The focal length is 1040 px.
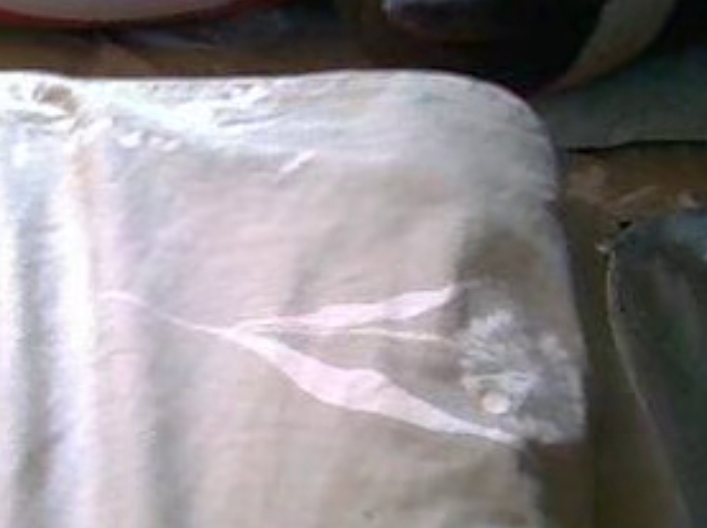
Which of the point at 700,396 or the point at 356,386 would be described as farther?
the point at 356,386

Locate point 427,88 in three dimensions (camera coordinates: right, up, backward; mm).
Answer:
(33, 83, -490)

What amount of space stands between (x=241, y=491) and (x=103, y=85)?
0.28 metres

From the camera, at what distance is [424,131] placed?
0.46 meters

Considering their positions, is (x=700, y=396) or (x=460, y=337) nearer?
(x=700, y=396)

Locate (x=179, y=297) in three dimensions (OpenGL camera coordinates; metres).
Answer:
(-0.066, -0.012, -0.381)

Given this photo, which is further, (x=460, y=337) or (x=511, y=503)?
(x=460, y=337)

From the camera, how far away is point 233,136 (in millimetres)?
469

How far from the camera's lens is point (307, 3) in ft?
2.40

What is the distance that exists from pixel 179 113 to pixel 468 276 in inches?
7.12

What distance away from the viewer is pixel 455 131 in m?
0.46

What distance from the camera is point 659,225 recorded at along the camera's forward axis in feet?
0.32

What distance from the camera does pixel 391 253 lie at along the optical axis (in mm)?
395

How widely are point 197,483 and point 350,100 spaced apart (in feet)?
0.76

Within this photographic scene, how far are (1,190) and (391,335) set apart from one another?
19.1 centimetres

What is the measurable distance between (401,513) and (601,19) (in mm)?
360

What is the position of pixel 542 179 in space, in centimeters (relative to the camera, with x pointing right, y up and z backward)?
(8.0, 3.6, -45.3)

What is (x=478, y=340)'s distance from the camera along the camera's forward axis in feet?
1.19

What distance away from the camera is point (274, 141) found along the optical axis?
0.46 metres

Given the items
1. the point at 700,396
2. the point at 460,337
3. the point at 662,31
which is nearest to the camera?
the point at 700,396

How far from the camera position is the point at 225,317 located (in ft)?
1.22

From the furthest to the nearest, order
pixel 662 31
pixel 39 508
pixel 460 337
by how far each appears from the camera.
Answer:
pixel 662 31 > pixel 460 337 > pixel 39 508
